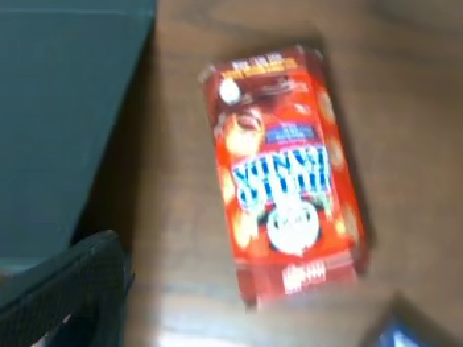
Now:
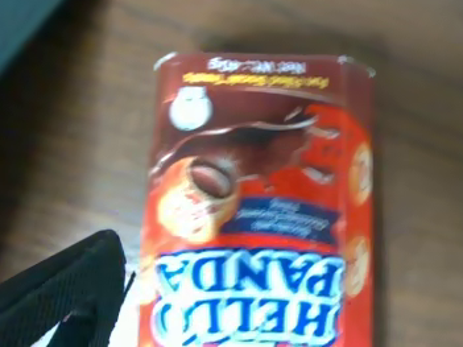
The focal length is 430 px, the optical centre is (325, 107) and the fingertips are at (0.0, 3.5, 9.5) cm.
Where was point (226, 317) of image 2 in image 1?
[274, 187]
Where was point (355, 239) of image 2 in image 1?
[330, 137]
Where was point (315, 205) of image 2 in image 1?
[304, 122]
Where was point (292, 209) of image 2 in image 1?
[293, 126]
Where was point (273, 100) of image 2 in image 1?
[269, 76]
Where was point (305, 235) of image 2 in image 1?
[302, 137]
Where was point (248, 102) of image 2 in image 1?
[257, 80]
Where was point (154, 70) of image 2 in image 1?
[201, 79]
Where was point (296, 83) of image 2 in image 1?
[278, 64]
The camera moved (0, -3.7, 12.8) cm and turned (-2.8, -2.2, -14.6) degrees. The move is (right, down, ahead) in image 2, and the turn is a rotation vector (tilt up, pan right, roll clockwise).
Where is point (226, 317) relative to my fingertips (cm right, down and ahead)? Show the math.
In image 1: (274, 187)
Lens distortion: small
With the camera's turn undone = (274, 187) rotated by (2.8, 2.2, 14.6) degrees = (275, 152)
Disparity in y = 152 − 317 = -165 px
Pixels from centre = 152 − 107 = 45 px
Depth = (focal length × move down − pixels from centre × move ahead) / disparity = (430 × (-3.7) − 45 × 12.8) / (-165) = (-1591 − 576) / (-165) = -2167 / (-165) = 13.1 cm
Right of the camera = (x − centre x) × depth / focal length = (226 − 325) × 13.1 / 430 = -3.0 cm
Down from the camera = (y − centre y) × depth / focal length = (317 − 107) × 13.1 / 430 = 6.4 cm
From the fingertips = (right, down, depth) − fingertips = (-3.0, 6.4, 13.1) − (0.0, 3.5, 9.5) = (-3.0, 2.9, 3.6) cm
Between the fingers? no
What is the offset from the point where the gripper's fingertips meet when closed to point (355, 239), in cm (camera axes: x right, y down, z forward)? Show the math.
In image 1: (330, 137)
Lens distortion: small
With the camera's turn undone = (330, 137) rotated by (2.8, 2.2, 14.6) degrees = (341, 119)
Disparity in y = 119 − 239 = -120 px
Pixels from centre = 119 − 107 = 12 px
Depth = (focal length × move down − pixels from centre × move ahead) / disparity = (430 × (-3.7) − 12 × 12.8) / (-120) = (-1591 − 153.6) / (-120) = -1744.6 / (-120) = 14.5 cm
Right of the camera = (x − centre x) × depth / focal length = (355 − 325) × 14.5 / 430 = 1.0 cm
Down from the camera = (y − centre y) × depth / focal length = (239 − 107) × 14.5 / 430 = 4.5 cm
From the fingertips = (right, down, depth) − fingertips = (1.0, 4.5, 14.5) − (0.0, 3.5, 9.5) = (1.0, 1.0, 5.0) cm
Between the fingers? no
